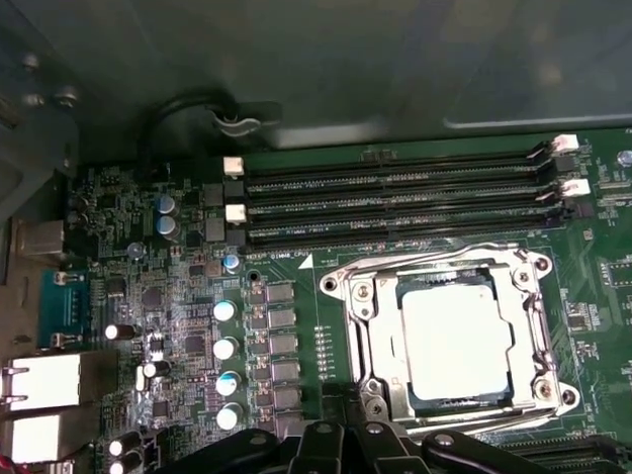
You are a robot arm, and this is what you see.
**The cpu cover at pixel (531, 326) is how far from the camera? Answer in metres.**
Close to 0.164 m.

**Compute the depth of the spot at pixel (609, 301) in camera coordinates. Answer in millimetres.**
I'd say 173 mm.

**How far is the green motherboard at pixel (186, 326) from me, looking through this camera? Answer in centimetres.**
I'd say 16.5 cm.

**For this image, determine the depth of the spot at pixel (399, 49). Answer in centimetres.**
It's roughly 13.0 cm from the lens.

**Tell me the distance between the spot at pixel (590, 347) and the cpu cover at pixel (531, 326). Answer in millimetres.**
Best guess: 30 mm.

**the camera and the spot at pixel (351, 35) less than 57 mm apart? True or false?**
false

